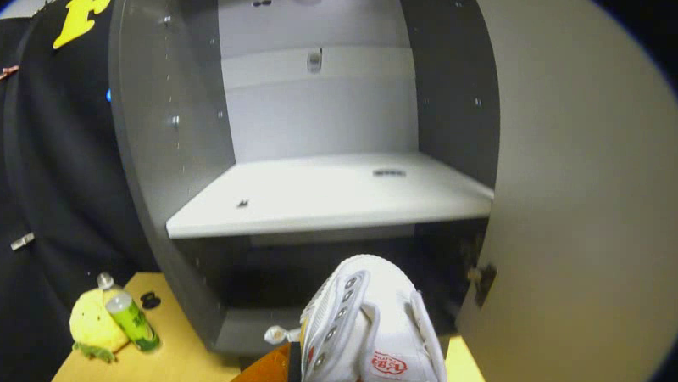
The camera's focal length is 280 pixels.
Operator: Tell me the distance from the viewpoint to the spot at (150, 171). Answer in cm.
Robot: 20.9 centimeters.
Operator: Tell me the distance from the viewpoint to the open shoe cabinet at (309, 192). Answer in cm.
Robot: 28.6 centimeters.
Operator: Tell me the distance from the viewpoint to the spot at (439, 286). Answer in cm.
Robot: 36.7 centimeters.
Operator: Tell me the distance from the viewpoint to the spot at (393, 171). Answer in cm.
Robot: 35.5 centimeters.
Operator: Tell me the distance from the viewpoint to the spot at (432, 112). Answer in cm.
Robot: 41.0 centimeters.
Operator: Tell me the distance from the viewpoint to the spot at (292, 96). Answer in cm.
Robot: 43.9 centimeters.
